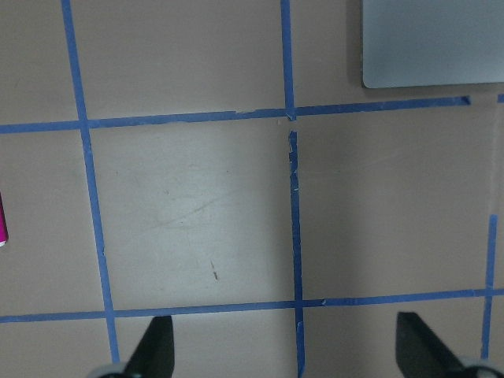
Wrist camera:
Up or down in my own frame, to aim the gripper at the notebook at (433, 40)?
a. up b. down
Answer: a
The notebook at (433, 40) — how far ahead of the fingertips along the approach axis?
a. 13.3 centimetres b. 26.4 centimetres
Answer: b
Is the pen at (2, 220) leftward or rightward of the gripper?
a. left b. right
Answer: a
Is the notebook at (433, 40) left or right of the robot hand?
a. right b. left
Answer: a
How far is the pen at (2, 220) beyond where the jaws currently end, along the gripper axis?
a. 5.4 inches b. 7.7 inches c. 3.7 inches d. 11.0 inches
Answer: d
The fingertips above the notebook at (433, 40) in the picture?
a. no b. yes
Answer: a
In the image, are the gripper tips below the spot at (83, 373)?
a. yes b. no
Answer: b
